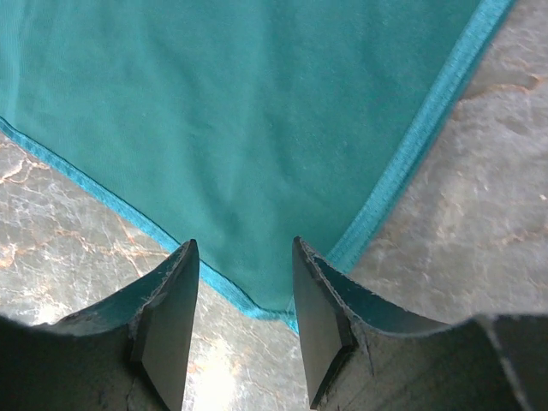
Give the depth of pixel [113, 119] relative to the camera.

~21.2 cm

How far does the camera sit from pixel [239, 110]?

~18.6 cm

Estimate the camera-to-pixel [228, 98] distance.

~18.7 cm

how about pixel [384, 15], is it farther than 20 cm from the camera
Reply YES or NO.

NO

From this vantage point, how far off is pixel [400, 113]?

~16.2 cm

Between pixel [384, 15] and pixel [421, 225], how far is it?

~9.1 cm

